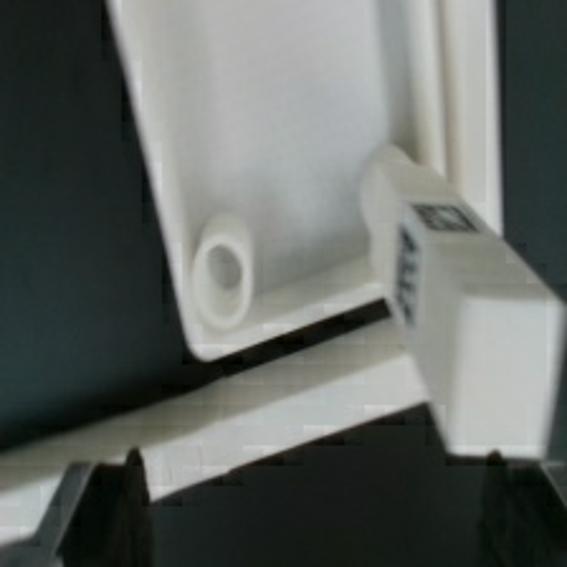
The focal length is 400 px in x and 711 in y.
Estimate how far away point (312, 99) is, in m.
0.23
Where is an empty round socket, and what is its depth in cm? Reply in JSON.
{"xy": [224, 267], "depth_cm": 24.8}
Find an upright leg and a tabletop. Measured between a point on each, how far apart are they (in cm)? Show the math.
Upright leg: at (456, 292), depth ≈ 12.4 cm
Tabletop: at (279, 153), depth ≈ 23.6 cm
Gap in the image plane ≈ 7.2 cm
Depth gap = 23.6 - 12.4 = 11.2 cm
Distance = √(gap in the image plane² + depth gap²) = √(7.2² + 11.2²) = 13.3 cm
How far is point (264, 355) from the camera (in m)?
0.27
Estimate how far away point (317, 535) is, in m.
0.30
